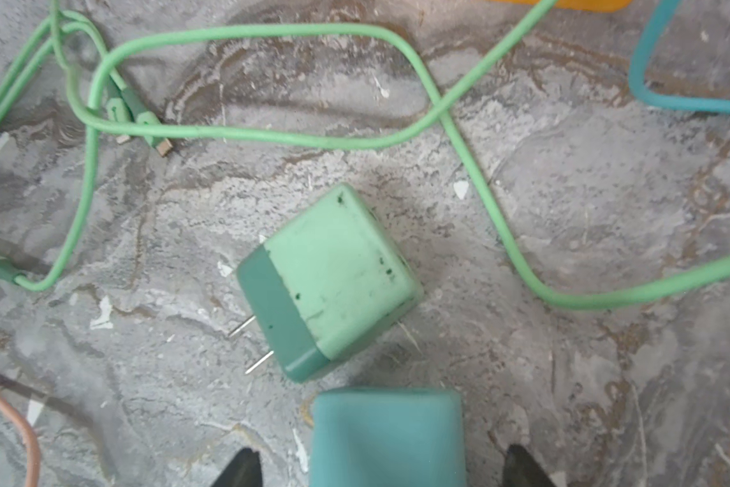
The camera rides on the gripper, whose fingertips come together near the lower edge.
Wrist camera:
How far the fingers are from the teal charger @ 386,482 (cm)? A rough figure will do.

2 cm

